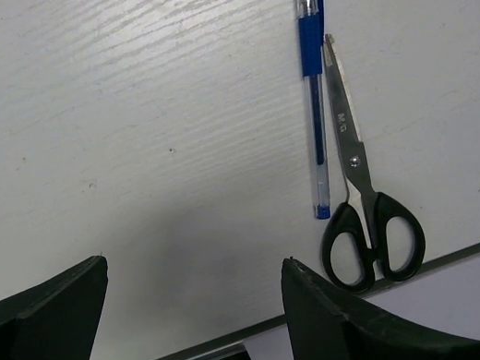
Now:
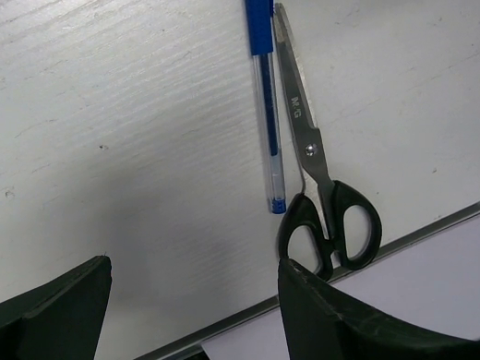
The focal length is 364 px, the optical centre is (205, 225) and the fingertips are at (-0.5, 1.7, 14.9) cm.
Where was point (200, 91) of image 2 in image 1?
[257, 106]
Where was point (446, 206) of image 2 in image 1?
out of view
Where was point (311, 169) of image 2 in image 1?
[355, 179]
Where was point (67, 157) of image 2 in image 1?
[142, 157]
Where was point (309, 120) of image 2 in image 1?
[354, 134]
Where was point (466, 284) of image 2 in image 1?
out of view
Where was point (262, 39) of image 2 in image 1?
[313, 62]
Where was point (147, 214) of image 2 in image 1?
[203, 212]
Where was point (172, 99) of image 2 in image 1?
[233, 112]
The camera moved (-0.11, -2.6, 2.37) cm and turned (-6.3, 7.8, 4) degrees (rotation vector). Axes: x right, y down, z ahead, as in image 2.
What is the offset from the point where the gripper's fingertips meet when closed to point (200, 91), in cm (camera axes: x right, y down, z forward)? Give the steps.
Match in image 1: (257, 106)
Lens distortion: small
Without the rotation = (257, 106) rotated by (6.3, -7.8, -4) degrees = (198, 59)
Disparity in y = 59 - 91 = -32 px
Pixels from centre = 59 - 225 = -166 px
Depth = (focal length * move down - pixels from centre * move ahead) / disparity = (364 * (-2.6) - (-166) * 2.37) / (-32) = (-946.4 - (-393.42)) / (-32) = -552.98 / (-32) = 17.3 cm
Right of the camera = (x - centre x) * depth / focal length = (200 - 205) * 17.3 / 364 = -0.2 cm
Down from the camera = (y - centre y) * depth / focal length = (91 - 225) * 17.3 / 364 = -6.4 cm
From the fingertips = (right, down, depth) - fingertips = (-0.2, -6.4, 17.3) - (-0.5, 1.7, 14.9) = (0.3, -8.1, 2.4) cm
Between the fingers? no
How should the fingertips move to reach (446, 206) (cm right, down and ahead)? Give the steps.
Match in image 1: out of view, so can't triangulate
Depth by eye ~ 23.0 cm
Right of the camera ~ 15.4 cm
Down from the camera ~ -1.2 cm
From the fingertips = (right, down, depth) - fingertips = (15.4, -1.2, 23.0) - (-0.5, 1.7, 14.9) = (15.9, -2.9, 8.1) cm
Between the fingers? no
